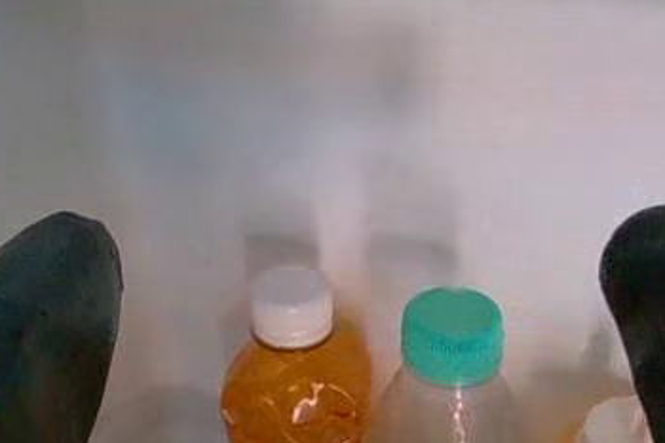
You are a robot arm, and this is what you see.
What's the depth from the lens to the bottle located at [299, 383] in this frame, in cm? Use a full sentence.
Relative to the camera, the bottle located at [299, 383] sits at a depth of 24.9 centimetres.
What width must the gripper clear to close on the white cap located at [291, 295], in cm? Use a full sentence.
A grasp on the white cap located at [291, 295] requires a jaw opening of about 2.5 centimetres.
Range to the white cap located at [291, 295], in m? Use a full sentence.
The white cap located at [291, 295] lies at roughly 0.236 metres from the camera.
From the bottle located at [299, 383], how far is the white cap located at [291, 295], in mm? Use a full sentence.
The Euclidean distance from the bottle located at [299, 383] to the white cap located at [291, 295] measures 33 millimetres.
